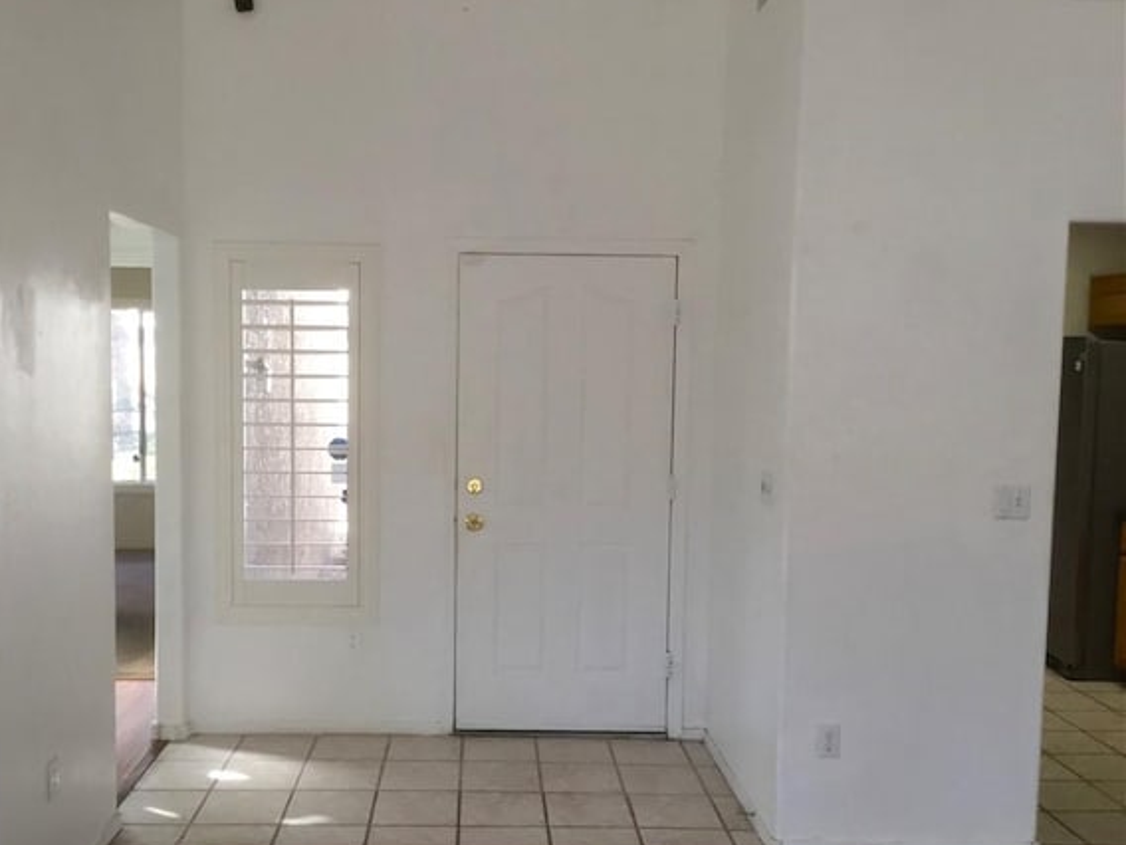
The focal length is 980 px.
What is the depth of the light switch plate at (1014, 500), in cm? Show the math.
Endpoints: (993, 503), (1031, 503)
Physical size ≈ 11.7 cm
Size in the image = 1031 − 993 = 38 px
Distance from the camera = focal length × physical size / size in the image = 980 × 11.7 / 38 = 301.7 cm
